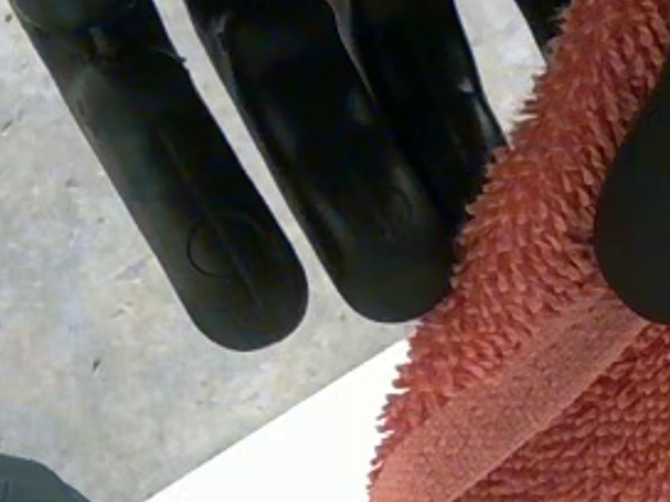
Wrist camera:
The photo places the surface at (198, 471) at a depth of 0.696 metres.
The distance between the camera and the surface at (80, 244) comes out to 0.686 metres.
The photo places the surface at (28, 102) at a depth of 0.676 metres.
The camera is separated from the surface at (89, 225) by 0.687 metres.
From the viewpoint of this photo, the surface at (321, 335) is 0.725 metres away.
